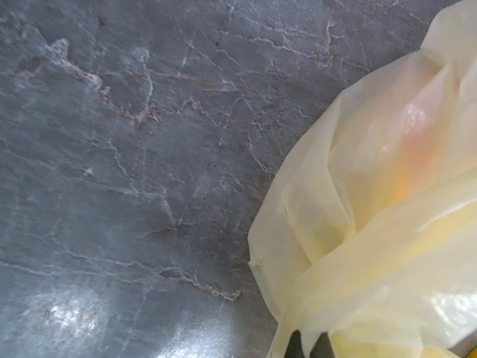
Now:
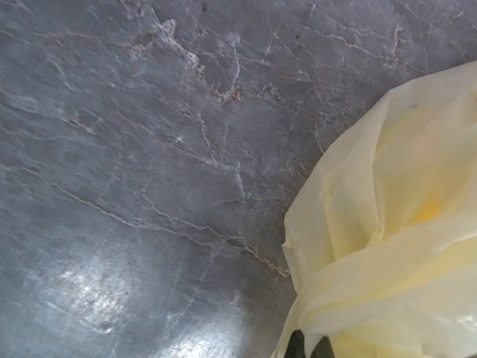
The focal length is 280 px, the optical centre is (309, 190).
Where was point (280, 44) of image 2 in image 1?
[197, 53]
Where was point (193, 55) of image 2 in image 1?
[94, 77]
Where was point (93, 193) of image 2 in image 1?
out of view
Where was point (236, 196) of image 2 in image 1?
[166, 224]
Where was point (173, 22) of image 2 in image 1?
[64, 41]
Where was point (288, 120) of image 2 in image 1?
[216, 135]
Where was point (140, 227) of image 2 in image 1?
[53, 274]
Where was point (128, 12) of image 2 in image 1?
[5, 35]
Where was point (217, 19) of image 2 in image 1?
[119, 33]
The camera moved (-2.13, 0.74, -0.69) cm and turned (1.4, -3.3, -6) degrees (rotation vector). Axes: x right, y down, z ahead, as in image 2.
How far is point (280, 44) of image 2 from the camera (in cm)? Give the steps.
Same point in image 1: (197, 53)
Lens distortion: small, but non-square pixels can throw off triangulation
Estimated depth ≈ 12.9 cm
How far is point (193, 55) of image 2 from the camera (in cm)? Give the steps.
Same point in image 1: (94, 77)
Lens distortion: small, but non-square pixels can throw off triangulation
Estimated depth ≈ 11.6 cm
